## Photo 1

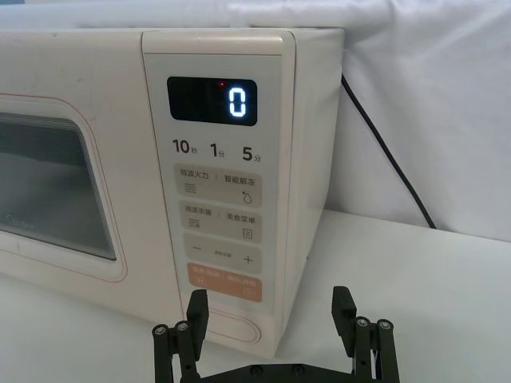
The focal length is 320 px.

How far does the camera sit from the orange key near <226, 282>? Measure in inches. 9
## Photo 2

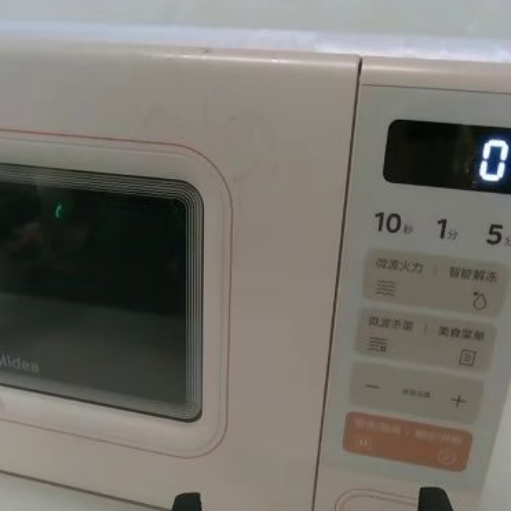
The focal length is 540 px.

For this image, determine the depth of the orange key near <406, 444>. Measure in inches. 10
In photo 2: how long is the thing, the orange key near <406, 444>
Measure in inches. 2
